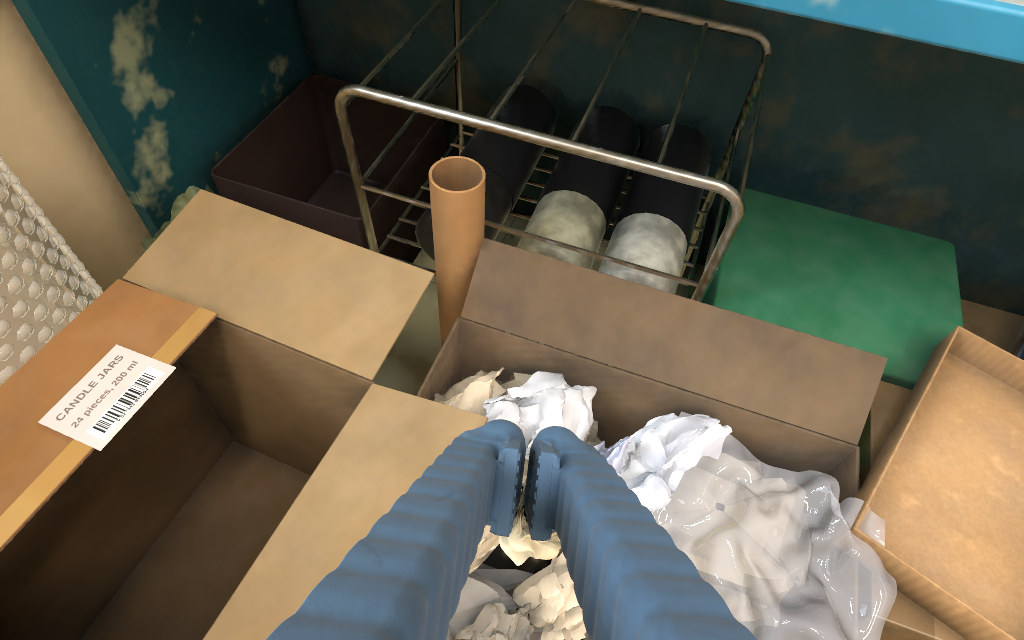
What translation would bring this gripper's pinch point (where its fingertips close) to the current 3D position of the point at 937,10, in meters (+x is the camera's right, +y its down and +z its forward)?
(0.215, -0.236, 0.025)

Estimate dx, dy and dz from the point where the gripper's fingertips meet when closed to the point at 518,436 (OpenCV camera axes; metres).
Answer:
(-0.003, -0.020, -0.007)

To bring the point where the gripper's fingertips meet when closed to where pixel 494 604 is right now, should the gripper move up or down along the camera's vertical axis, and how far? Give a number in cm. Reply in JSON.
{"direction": "down", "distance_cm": 16.4}

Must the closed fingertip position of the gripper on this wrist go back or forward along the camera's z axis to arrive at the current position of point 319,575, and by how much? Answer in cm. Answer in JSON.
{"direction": "forward", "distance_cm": 14.3}

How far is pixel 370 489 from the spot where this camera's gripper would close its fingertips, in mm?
224

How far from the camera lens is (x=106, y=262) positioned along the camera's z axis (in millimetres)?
887

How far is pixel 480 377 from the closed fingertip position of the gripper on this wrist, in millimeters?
360

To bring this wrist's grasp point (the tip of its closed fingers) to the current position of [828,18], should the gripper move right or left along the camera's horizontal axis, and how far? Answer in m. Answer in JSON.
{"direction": "right", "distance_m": 0.169}

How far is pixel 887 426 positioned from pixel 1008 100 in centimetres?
48.1

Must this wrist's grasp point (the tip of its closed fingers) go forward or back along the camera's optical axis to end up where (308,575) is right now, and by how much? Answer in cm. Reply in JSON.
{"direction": "forward", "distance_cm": 14.4}

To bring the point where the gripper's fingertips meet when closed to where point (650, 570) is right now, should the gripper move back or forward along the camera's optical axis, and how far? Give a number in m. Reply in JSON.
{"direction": "back", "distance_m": 0.146}

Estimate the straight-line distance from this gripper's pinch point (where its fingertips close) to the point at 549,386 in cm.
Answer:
33.3

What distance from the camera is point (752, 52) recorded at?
833mm

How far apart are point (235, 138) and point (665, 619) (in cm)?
104.4

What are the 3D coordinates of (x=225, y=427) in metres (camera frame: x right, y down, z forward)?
(-0.400, 0.150, 0.854)

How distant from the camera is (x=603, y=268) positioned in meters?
0.76

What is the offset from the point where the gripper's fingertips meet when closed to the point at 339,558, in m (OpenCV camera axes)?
(-0.131, 0.098, 0.149)

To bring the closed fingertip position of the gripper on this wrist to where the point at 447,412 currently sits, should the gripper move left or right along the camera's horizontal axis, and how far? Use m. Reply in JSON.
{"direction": "left", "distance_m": 0.061}

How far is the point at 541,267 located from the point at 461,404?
0.550 feet

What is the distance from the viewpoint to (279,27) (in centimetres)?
100.1
